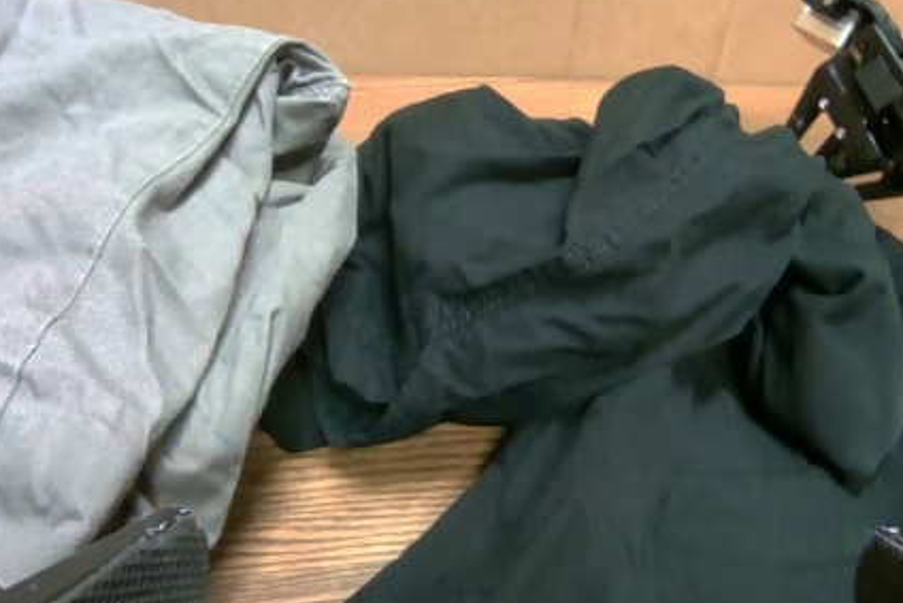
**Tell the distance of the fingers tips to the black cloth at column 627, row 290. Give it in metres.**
around 0.171 m

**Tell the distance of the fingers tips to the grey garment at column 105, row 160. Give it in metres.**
around 0.189 m

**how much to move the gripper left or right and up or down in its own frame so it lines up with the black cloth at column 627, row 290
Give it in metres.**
0.034 m right, then 0.037 m down

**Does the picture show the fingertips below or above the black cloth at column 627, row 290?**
below

